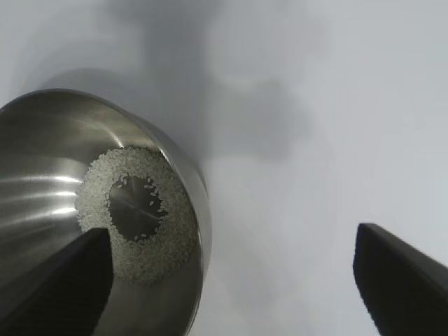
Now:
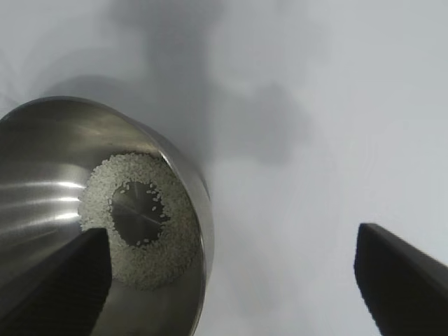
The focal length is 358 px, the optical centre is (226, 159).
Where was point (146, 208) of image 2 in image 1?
[144, 203]
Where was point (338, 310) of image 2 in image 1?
[335, 304]
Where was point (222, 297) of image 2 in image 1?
[220, 291]
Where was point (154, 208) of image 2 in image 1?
[151, 202]
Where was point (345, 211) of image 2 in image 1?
[343, 205]
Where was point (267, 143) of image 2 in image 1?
[265, 138]
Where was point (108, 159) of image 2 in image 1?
[105, 153]
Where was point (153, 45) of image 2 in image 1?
[151, 38]
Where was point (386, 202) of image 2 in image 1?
[384, 197]
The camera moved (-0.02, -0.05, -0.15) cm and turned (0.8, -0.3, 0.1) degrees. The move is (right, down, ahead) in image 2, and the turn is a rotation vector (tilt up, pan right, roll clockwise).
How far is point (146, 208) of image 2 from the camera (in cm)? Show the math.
Same point in image 1: (144, 203)
Lens distortion: small
Corrected for the turn = (144, 203) rotated by (-0.8, 0.3, -0.1) degrees = (146, 208)
Parallax in x = 146 − 146 = 0 px, too small to triangulate
Estimated depth ≈ 32.5 cm
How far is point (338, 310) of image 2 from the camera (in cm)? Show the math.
Same point in image 1: (335, 304)
Lens distortion: small
Corrected for the turn = (335, 304) rotated by (-0.8, 0.3, -0.1) degrees = (338, 310)
Parallax in x = 338 − 338 = 0 px, too small to triangulate
Estimated depth ≈ 28.4 cm
